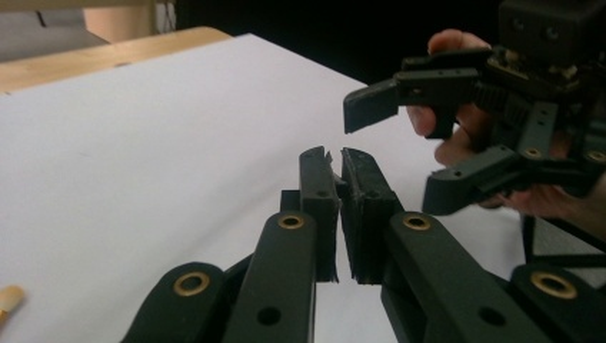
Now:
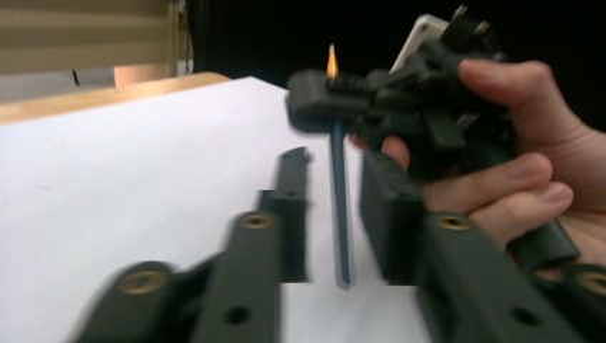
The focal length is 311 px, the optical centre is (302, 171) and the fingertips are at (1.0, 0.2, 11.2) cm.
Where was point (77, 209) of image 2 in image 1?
[121, 176]
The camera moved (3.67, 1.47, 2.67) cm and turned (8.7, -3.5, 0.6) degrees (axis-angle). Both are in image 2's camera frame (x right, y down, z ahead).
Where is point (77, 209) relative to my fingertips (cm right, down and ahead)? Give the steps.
In image 1: (121, 176)
Lens distortion: small
With the camera's turn undone = (121, 176) rotated by (-8.7, 3.5, -0.6) degrees = (144, 225)
Parallax in x = 144 - 77 = 67 px
Pixels from centre = 144 - 302 = -158 px
Depth = (focal length * move right - pixels from centre * move ahead) / parallax = (311 * 3.67 - (-158) * 2.67) / 67 = (1141.37 - (-421.86)) / 67 = 1563.23 / 67 = 23.3 cm
Right of the camera ≈ -17.0 cm
Down from the camera ≈ 2.9 cm
From the fingertips = (right, down, depth) - fingertips = (-17.0, 2.9, 23.3) - (1.0, 0.2, 11.2) = (-18.0, 2.7, 12.1) cm
Is that point where the fingertips would close? no
